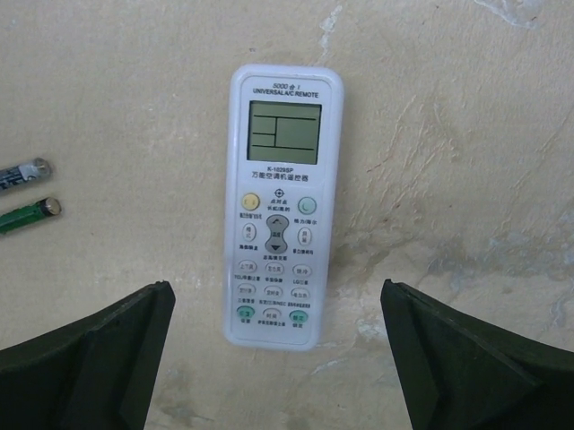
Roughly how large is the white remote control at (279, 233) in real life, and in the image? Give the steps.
Real size ≈ 12.8 cm
Endpoints: (273, 348), (288, 66)
Size in the image = √((288 − 273)² + (348 − 66)²) = 282 px
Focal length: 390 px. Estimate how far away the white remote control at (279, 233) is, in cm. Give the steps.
Depth = focal length × real size / size in the image = 390 × 12.8 / 282 = 17.7 cm
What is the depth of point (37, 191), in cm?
20.1
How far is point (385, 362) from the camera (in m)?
0.210
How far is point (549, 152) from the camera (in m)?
0.183
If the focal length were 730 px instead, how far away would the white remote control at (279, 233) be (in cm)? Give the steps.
Depth = focal length × real size / size in the image = 730 × 12.8 / 282 = 33.1 cm
